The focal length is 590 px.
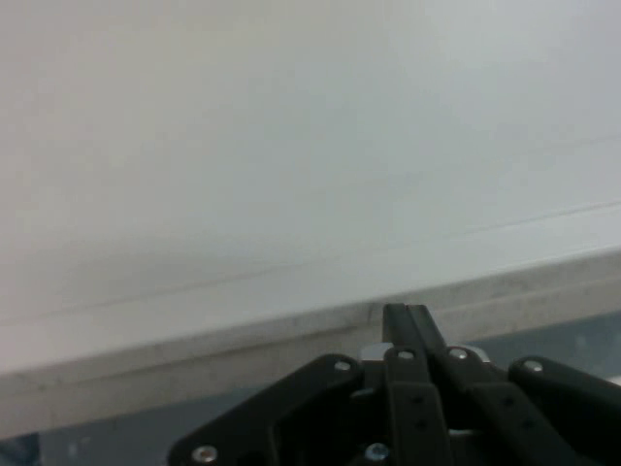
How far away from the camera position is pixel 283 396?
0.399 ft

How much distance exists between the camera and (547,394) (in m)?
0.131

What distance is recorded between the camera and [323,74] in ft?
0.799

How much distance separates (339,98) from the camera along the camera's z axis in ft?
0.785

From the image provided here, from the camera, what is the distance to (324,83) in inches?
9.53

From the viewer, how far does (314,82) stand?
0.795 feet
